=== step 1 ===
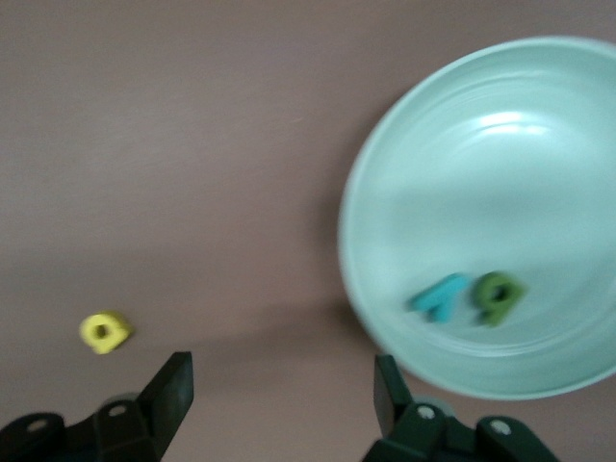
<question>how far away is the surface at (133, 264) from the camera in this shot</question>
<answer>24.2 centimetres</answer>
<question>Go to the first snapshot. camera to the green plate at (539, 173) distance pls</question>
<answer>21.4 centimetres</answer>
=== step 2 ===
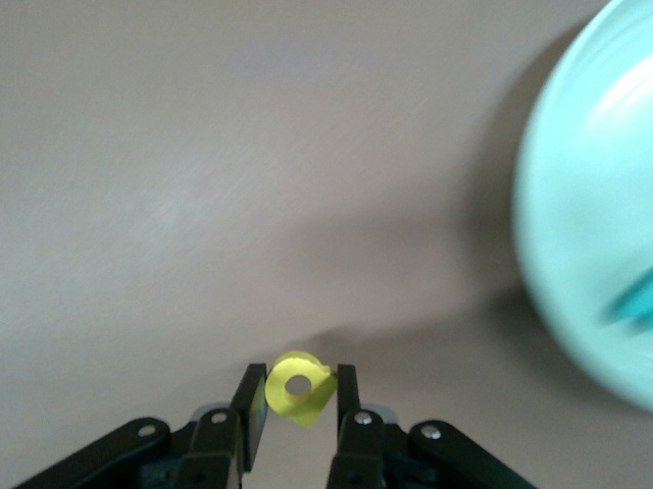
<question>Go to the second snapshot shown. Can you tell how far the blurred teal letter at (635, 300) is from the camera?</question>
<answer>17.7 centimetres</answer>
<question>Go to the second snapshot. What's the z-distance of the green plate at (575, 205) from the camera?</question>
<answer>17.6 centimetres</answer>
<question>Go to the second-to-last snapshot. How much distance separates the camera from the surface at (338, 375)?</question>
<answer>24.9 centimetres</answer>
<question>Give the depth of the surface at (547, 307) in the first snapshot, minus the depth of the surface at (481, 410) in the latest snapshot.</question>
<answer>3.2 centimetres</answer>
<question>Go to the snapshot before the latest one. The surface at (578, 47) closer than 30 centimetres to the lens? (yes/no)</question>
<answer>yes</answer>
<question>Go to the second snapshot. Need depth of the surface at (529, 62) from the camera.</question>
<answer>18.0 centimetres</answer>
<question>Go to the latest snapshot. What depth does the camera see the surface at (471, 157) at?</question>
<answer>18.5 centimetres</answer>
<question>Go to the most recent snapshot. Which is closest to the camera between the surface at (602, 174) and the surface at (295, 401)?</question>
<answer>the surface at (295, 401)</answer>
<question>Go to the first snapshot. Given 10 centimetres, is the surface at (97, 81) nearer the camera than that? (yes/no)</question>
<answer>no</answer>
